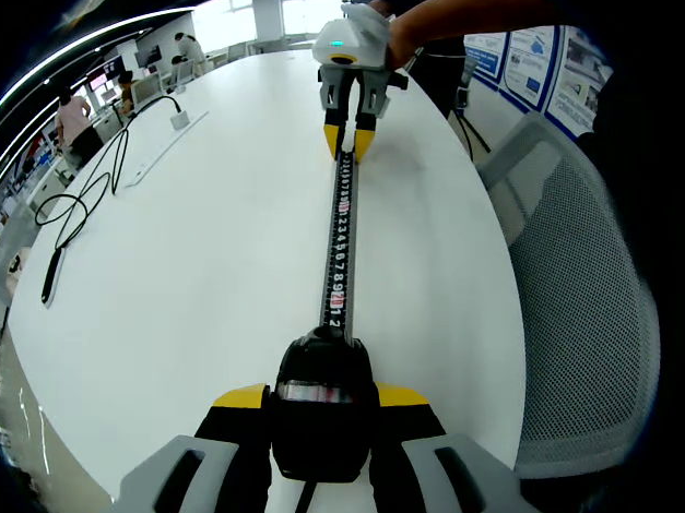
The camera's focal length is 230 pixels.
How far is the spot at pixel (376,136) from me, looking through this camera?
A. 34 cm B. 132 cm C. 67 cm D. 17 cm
A. 34 cm
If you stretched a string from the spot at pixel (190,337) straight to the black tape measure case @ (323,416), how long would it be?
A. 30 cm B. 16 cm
B. 16 cm
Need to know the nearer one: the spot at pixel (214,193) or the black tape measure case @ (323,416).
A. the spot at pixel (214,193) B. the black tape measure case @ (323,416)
B. the black tape measure case @ (323,416)
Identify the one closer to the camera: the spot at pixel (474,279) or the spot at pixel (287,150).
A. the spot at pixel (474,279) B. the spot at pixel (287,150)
A. the spot at pixel (474,279)
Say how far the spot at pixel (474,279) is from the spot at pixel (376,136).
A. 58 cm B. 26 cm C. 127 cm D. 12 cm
B. 26 cm
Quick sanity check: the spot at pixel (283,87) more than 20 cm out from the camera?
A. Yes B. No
A. Yes
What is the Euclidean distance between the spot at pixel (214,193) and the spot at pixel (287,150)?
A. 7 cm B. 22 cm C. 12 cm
C. 12 cm
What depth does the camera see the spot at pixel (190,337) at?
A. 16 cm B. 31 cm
A. 16 cm
